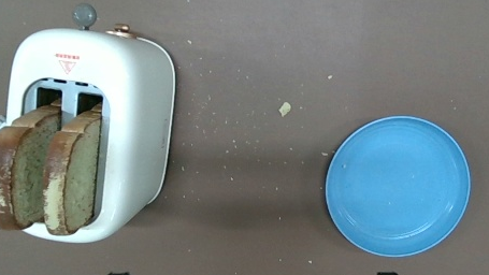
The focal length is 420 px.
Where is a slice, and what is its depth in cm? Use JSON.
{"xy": [20, 143], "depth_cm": 35.9}
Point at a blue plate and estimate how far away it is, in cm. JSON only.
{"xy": [398, 184], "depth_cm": 58.7}
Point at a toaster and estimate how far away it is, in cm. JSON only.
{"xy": [118, 70], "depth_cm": 41.3}
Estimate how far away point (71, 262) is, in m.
0.61
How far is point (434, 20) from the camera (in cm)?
56.3
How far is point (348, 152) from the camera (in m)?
0.58
